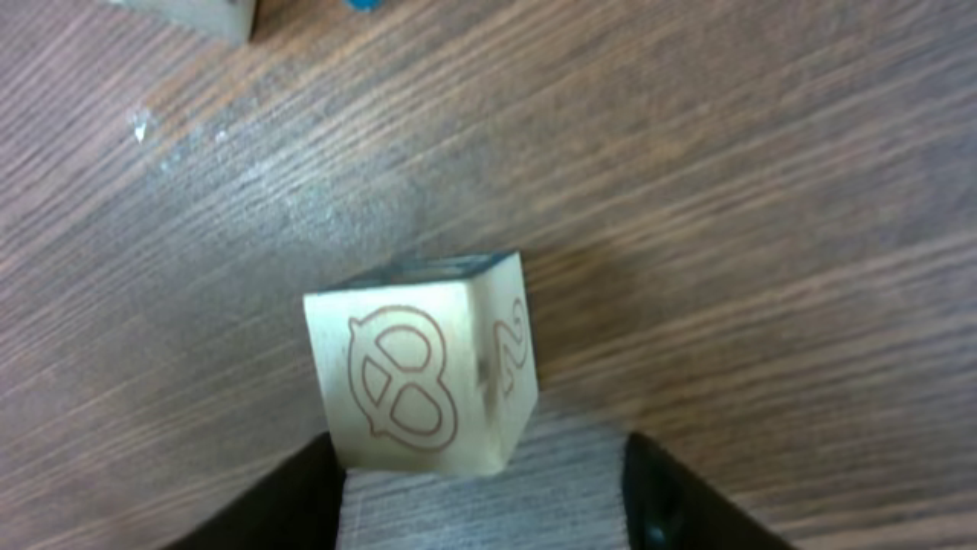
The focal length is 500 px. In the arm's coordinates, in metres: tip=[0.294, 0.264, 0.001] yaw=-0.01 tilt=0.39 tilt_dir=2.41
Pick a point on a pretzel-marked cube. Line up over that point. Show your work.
Pretzel-marked cube: at (420, 367)
Spot straight below the gripper: (498, 428)
Offset right in the picture ≈ -0.004 m
Offset up in the picture ≈ 0.024 m
Picture right, in the arm's axes = (cos(yaw), sin(yaw)) = (cos(-0.01), sin(-0.01)) = (1.000, -0.010)
Picture up, in the arm's axes = (-sin(yaw), cos(yaw)) = (0.010, 1.000)
Move = offset right × picture right + offset up × picture up = -0.004 × (1.000, -0.010) + 0.024 × (0.010, 1.000) = (-0.004, 0.024) m
Goal = tip + move = (0.294, 0.264) + (-0.004, 0.024) = (0.290, 0.288) m
Length of the move = √((-0.004)² + 0.024²) = 0.024 m
Lined up before the move (within 0.02 m)? 0.024 ≥ 0.02, so no
